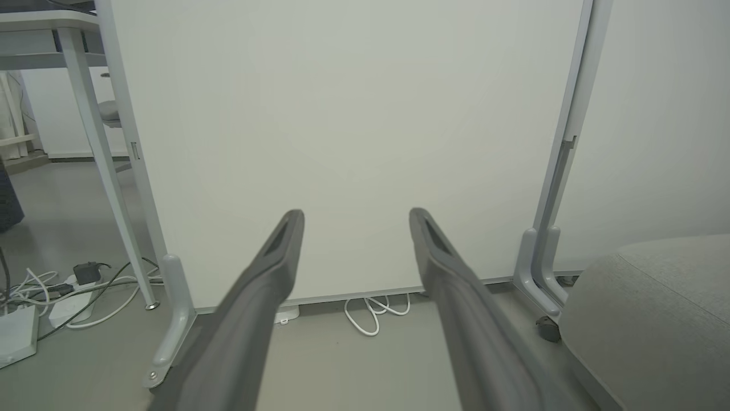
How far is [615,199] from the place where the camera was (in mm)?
800

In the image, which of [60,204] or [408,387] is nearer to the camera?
[408,387]

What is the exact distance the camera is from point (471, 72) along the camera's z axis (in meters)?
0.613

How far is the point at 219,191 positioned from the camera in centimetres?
62.3

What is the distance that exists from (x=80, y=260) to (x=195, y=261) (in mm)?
818

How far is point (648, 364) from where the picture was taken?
0.401 metres

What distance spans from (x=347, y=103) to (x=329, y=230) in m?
0.306

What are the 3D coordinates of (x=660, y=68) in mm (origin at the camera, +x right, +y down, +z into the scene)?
(755, -327, 667)

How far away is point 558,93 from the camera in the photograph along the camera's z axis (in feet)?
2.164

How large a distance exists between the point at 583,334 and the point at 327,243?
0.573m

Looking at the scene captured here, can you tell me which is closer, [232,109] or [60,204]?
[232,109]

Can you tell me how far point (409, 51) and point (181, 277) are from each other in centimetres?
75.2

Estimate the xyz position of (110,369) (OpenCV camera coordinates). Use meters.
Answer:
(-0.611, 0.417, 0.631)

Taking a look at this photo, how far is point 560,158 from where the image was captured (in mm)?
730

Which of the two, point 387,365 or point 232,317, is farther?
point 387,365

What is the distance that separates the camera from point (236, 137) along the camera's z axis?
589 millimetres

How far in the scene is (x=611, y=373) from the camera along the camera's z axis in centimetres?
46.2

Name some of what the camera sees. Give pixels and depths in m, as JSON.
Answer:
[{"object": "seat", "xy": [649, 309], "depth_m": 0.413}]
